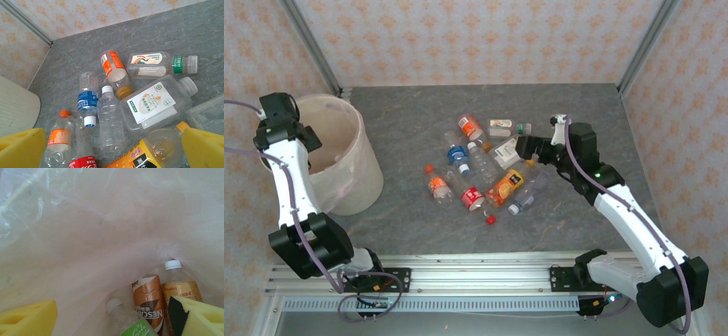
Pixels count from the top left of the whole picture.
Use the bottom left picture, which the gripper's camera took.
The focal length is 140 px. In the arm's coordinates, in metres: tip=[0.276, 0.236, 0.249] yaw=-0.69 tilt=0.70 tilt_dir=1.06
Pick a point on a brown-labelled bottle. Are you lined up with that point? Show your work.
Brown-labelled bottle: pixel (148, 302)
Going straight down, the gripper lands at: (128, 290)
Offset right in the picture ≈ 0.039 m
Offset up in the picture ≈ -0.021 m
Picture right, in the arm's axes = (cos(yaw), sin(yaw)) = (cos(-0.69), sin(-0.69)) = (0.771, -0.637)
Picture up, in the arm's axes = (-sin(yaw), cos(yaw)) = (0.637, 0.771)
Move = offset right · picture right + offset up · picture up = 0.039 · (0.771, -0.637) + (-0.021) · (0.637, 0.771) = (0.017, -0.041) m
Goal = tip + move = (0.276, 0.236) + (0.017, -0.041) = (0.293, 0.195) m
Distance to move = √(0.017² + (-0.041)²) = 0.044 m
Lined up (within 0.02 m)? 0.044 ≥ 0.02, so no
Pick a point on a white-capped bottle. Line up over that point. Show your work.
White-capped bottle: pixel (178, 286)
Going straight down, the gripper lands at: (128, 290)
Offset right in the picture ≈ 0.090 m
Offset up in the picture ≈ 0.007 m
Picture right, in the arm's axes = (cos(yaw), sin(yaw)) = (cos(-0.69), sin(-0.69)) = (0.771, -0.637)
Picture up, in the arm's axes = (-sin(yaw), cos(yaw)) = (0.637, 0.771)
Move = offset right · picture right + offset up · picture up = 0.090 · (0.771, -0.637) + 0.007 · (0.637, 0.771) = (0.074, -0.052) m
Goal = tip + move = (0.276, 0.236) + (0.074, -0.052) = (0.350, 0.184) m
Distance to move = √(0.074² + (-0.052)²) = 0.090 m
Lined up already (within 0.02 m)? 0.090 ≥ 0.02, so no
